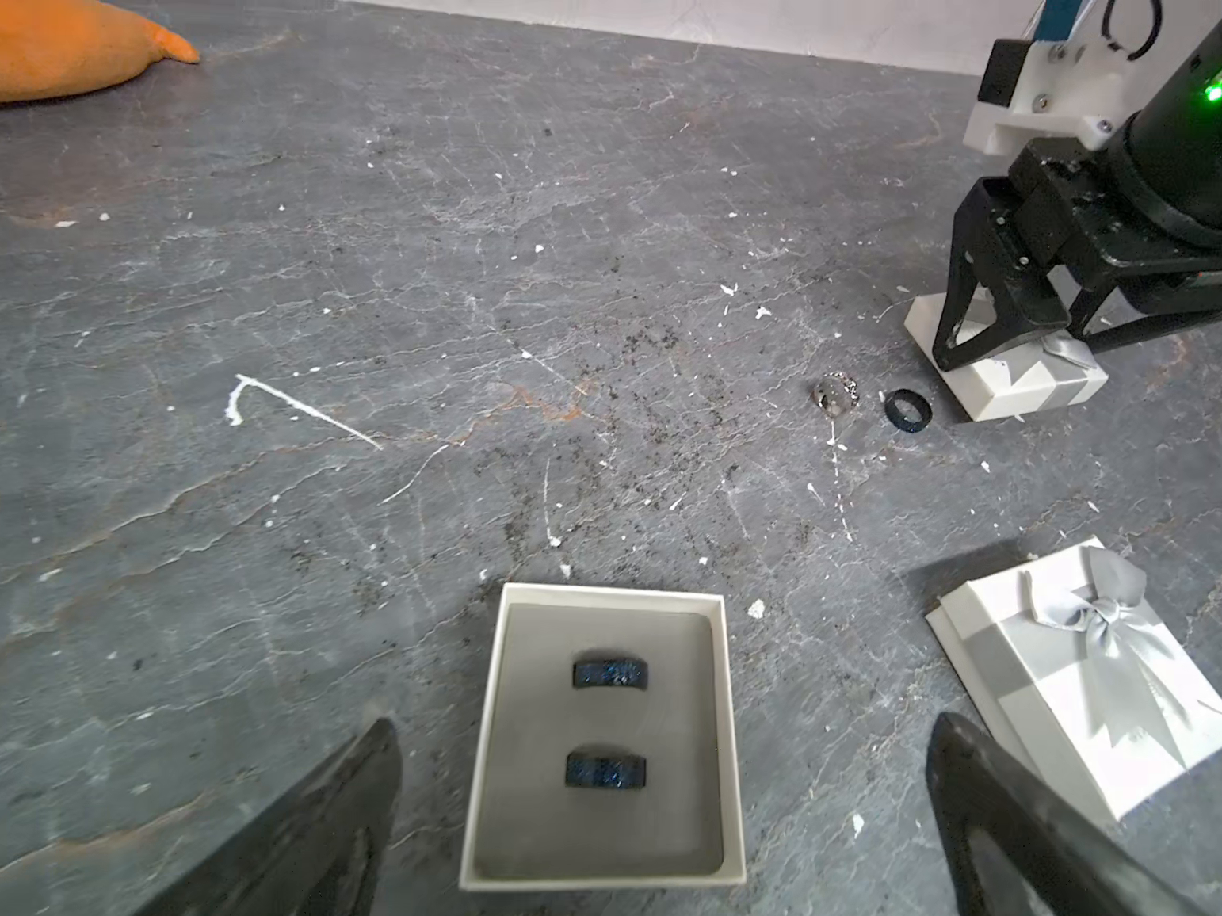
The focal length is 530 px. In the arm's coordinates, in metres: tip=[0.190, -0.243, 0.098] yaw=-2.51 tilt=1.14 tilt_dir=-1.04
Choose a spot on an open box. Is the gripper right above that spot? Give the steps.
Open box: at (492, 741)
Going straight down, the gripper lands at: (602, 813)
Offset right in the image ≈ -0.036 m
Offset up in the image ≈ 0.018 m
Image right, in the arm's axes = (cos(yaw), sin(yaw)) = (cos(-2.51), sin(-2.51)) = (-0.807, -0.590)
Image up, in the arm's axes = (-sin(yaw), cos(yaw)) = (0.590, -0.807)
Move = offset right × image right + offset up × image up = -0.036 × (-0.807, -0.590) + 0.018 × (0.590, -0.807) = (0.040, 0.007) m
Target = tip + move = (0.190, -0.243) + (0.040, 0.007) = (0.230, -0.236) m
Length of the move = √(0.040² + 0.007²) = 0.041 m
Lined up (within 0.02 m)? 0.041 ≥ 0.02, so no
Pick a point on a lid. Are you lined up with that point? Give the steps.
Lid: at (1009, 392)
Going straight down, the gripper lands at: (602, 813)
Offset right in the image ≈ 0.184 m
Offset up in the image ≈ 0.164 m
Image right, in the arm's axes = (cos(yaw), sin(yaw)) = (cos(-2.51), sin(-2.51)) = (-0.807, -0.590)
Image up, in the arm's axes = (-sin(yaw), cos(yaw)) = (0.590, -0.807)
Move = offset right × image right + offset up × image up = 0.184 × (-0.807, -0.590) + 0.164 × (0.590, -0.807) = (-0.052, -0.241) m
Target = tip + move = (0.190, -0.243) + (-0.052, -0.241) = (0.138, -0.484) m
Length of the move = √((-0.052)² + (-0.241)²) = 0.247 m
Lined up (within 0.02 m)? 0.247 ≥ 0.02, so no
